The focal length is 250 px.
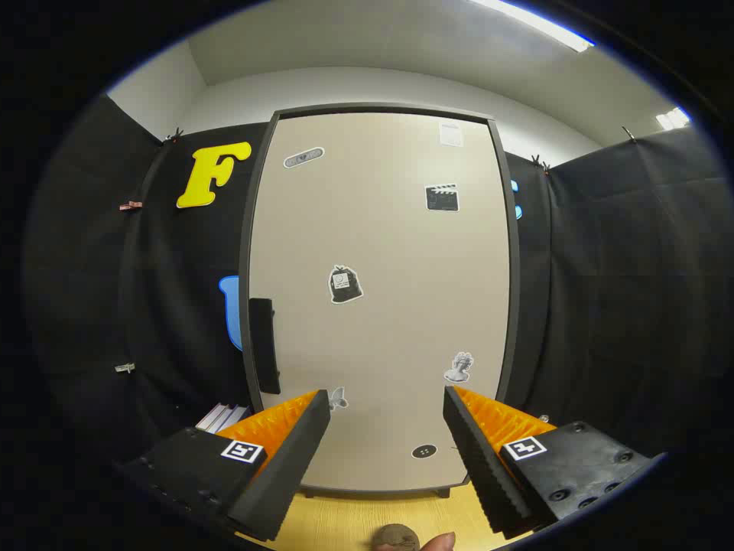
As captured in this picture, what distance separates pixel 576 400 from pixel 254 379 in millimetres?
1214

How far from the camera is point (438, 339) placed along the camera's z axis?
30.0 cm

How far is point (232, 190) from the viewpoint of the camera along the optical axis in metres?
0.747

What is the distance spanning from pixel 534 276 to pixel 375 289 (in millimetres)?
1072

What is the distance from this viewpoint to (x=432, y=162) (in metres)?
0.313

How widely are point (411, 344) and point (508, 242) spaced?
208mm

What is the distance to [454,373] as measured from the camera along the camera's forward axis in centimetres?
29.7

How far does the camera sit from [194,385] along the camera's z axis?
650mm

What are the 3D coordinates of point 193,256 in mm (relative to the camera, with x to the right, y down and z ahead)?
(-596, -80, 706)

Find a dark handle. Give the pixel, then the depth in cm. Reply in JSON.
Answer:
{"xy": [264, 344], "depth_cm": 30.0}

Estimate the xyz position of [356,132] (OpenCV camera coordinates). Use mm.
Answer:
(-20, -246, 320)

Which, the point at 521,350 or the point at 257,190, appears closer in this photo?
the point at 257,190

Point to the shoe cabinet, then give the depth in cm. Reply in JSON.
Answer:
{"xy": [381, 252], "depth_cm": 30.7}

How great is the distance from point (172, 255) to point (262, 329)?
692mm

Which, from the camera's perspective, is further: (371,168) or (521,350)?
(521,350)

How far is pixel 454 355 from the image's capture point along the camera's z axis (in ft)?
0.978

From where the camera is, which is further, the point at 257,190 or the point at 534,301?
the point at 534,301

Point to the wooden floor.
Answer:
[365,520]

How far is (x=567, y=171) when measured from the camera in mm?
846

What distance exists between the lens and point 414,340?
30.0 cm
